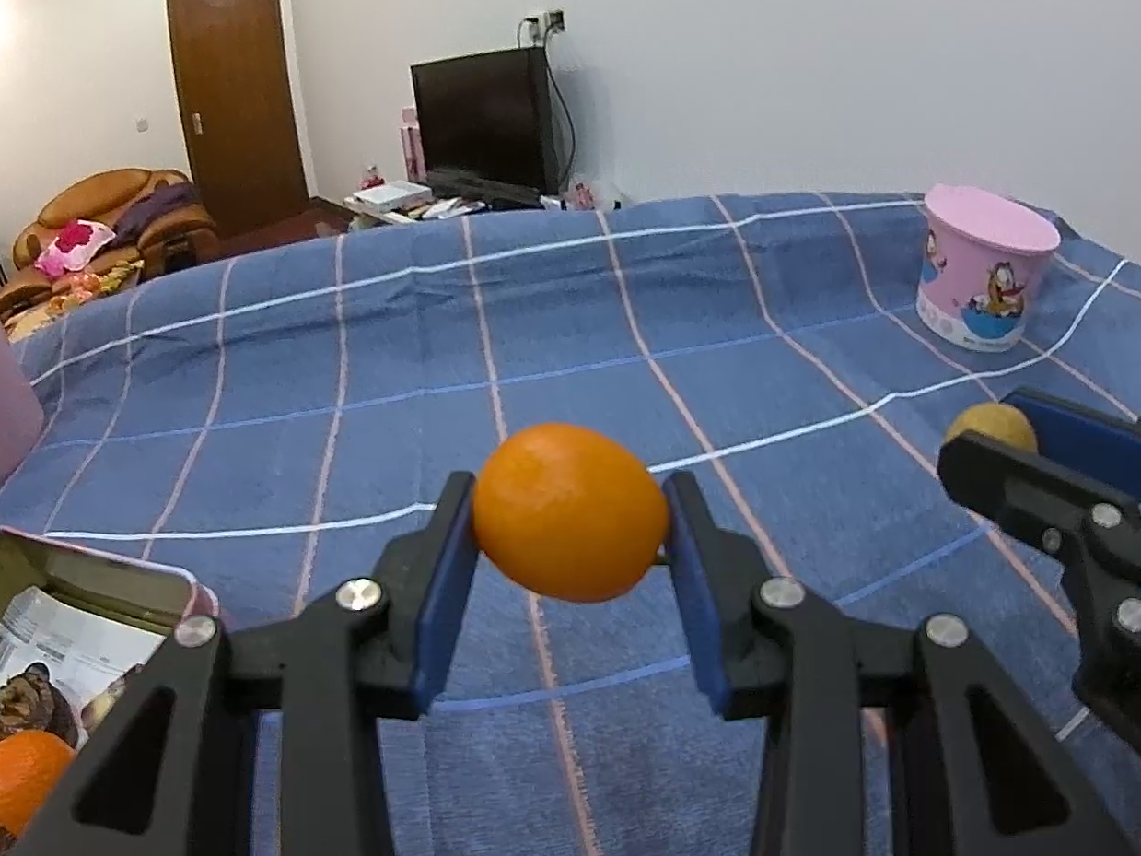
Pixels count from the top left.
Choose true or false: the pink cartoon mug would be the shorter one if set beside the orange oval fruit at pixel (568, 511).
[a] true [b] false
[b]
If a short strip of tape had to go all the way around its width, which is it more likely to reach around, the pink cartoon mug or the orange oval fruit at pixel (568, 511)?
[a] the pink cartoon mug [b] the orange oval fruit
[b]
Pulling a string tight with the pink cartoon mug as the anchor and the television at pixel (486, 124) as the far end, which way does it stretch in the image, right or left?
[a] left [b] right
[a]
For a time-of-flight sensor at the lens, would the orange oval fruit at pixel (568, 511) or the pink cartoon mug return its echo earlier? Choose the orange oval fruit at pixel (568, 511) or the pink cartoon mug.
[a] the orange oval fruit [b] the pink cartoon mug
[a]
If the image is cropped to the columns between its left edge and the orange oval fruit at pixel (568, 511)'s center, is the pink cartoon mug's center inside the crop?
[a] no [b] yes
[a]
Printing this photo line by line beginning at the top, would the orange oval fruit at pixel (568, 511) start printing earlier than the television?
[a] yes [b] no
[b]
